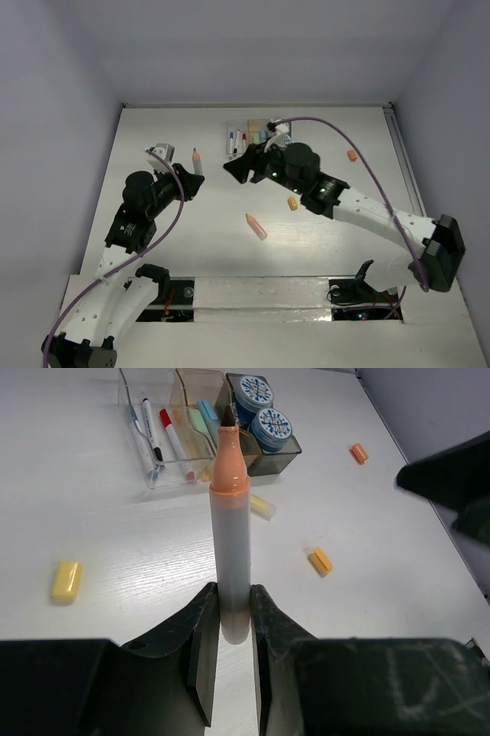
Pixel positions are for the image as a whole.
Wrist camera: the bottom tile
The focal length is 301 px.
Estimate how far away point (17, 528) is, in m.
0.324
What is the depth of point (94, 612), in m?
0.325
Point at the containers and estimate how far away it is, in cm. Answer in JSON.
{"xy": [201, 390], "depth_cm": 47.5}
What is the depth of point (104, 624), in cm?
32.5
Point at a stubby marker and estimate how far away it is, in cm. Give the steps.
Pixel: (232, 543)
Edge pixels: (212, 525), (250, 525)
Span in pixels = 250 - 212 = 38 px
Real span ≈ 1.5 cm
Distance = focal length × real span / span in pixels = 301 × 1.5 / 38 = 11.9 cm
